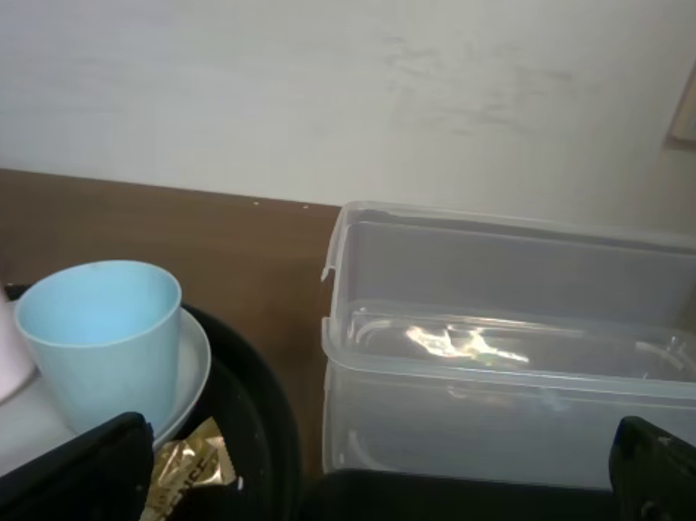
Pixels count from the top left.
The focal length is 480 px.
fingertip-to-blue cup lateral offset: left by 169 mm
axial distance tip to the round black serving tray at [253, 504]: 106 mm
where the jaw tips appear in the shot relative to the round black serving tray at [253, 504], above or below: above
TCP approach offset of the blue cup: 175 mm
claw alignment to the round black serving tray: left by 67 mm, down by 151 mm
